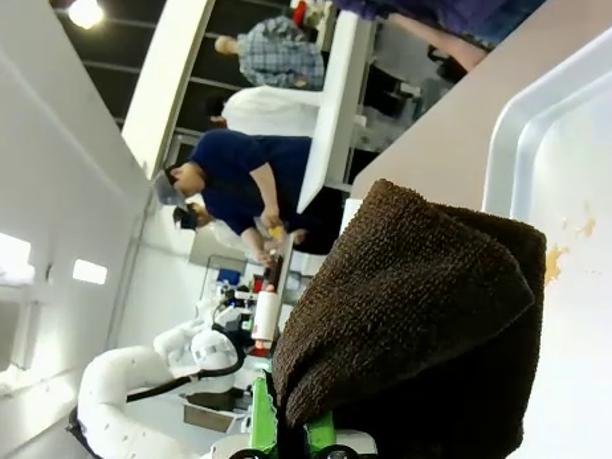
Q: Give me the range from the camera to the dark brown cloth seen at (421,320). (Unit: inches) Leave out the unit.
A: 4.5
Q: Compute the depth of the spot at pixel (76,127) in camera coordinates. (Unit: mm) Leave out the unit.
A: 3312
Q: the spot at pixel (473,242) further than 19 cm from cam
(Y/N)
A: N
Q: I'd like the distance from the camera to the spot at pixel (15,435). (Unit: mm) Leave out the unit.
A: 3013
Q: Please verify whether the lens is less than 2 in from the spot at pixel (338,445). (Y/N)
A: N
